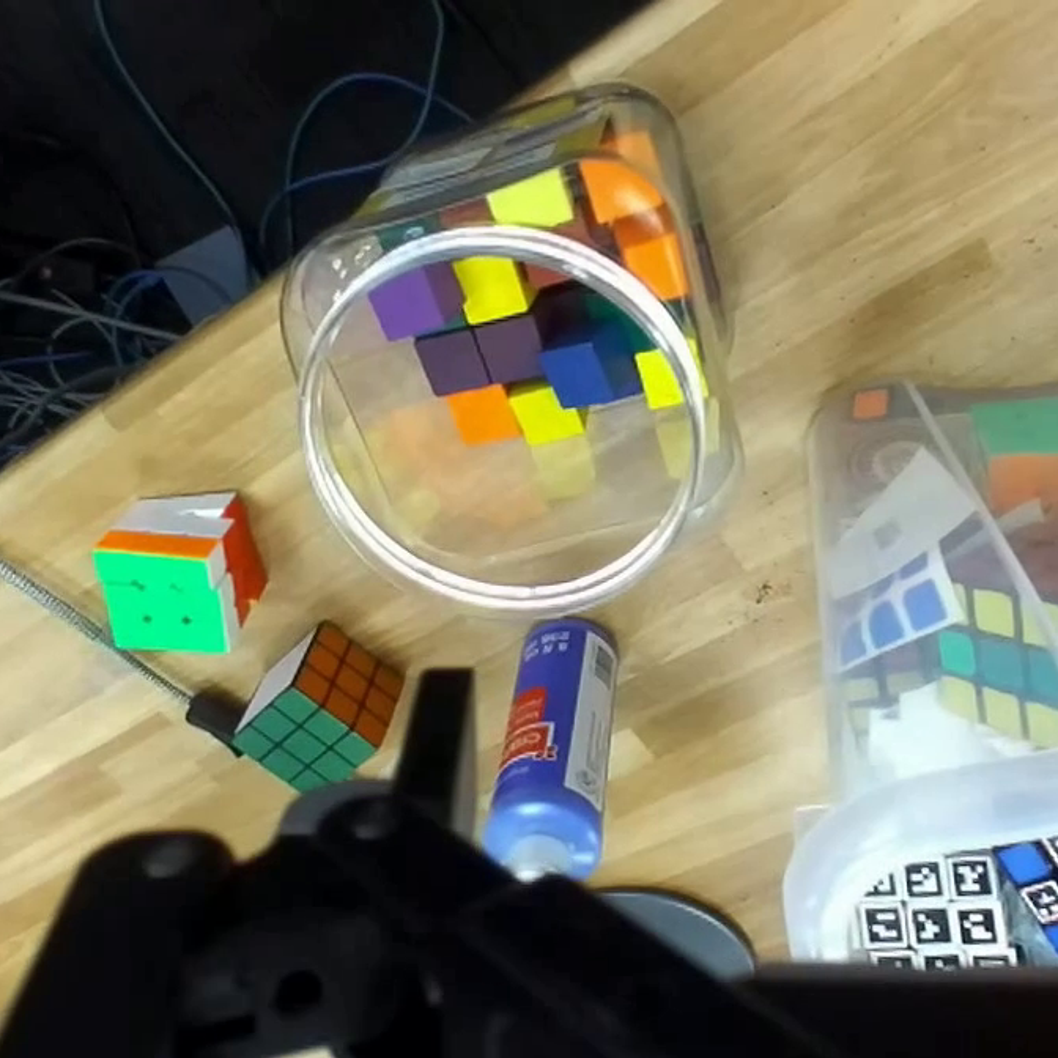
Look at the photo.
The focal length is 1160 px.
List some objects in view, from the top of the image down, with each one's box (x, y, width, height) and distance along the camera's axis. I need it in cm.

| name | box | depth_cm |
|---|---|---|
| clear plastic bin | [282, 87, 458, 527] | 45.7 |
| Rubik's cube | [368, 120, 345, 381] | 45.4 |
| small colored cube | [576, 131, 88, 93] | 40.2 |
| small colored cube | [485, 168, 90, 60] | 40.1 |
| small colored cube | [614, 213, 74, 88] | 40.8 |
| small colored cube | [450, 257, 82, 67] | 43.9 |
| small colored cube | [367, 264, 96, 76] | 43.7 |
| small colored cube | [472, 313, 71, 71] | 45.4 |
| small colored cube | [540, 326, 101, 82] | 44.4 |
| small colored cube | [414, 327, 79, 70] | 46.3 |
| small colored cube | [634, 337, 73, 72] | 45.8 |
| small colored cube | [507, 381, 79, 65] | 47.5 |
| small colored cube | [444, 386, 77, 60] | 48.0 |
| Rubik's cube | [93, 493, 175, 160] | 53.0 |
| blue bottle | [483, 619, 134, 261] | 47.2 |
| Rubik's cube | [231, 622, 172, 168] | 56.1 |

